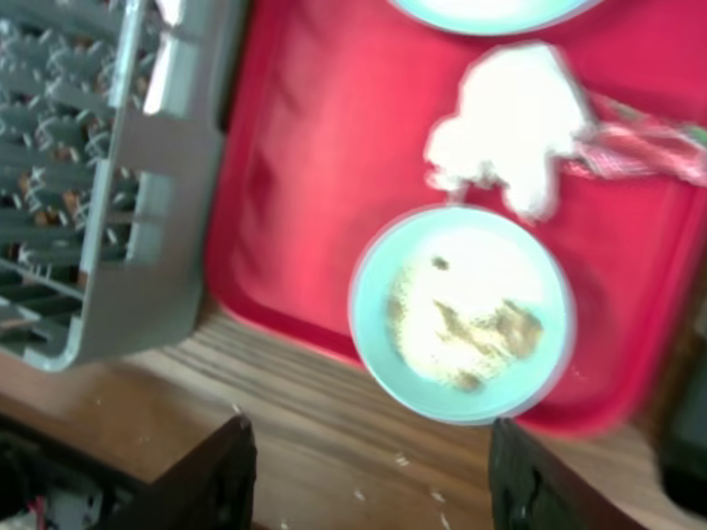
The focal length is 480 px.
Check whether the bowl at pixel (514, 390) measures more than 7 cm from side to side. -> Yes.
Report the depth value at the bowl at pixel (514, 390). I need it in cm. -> 28.8
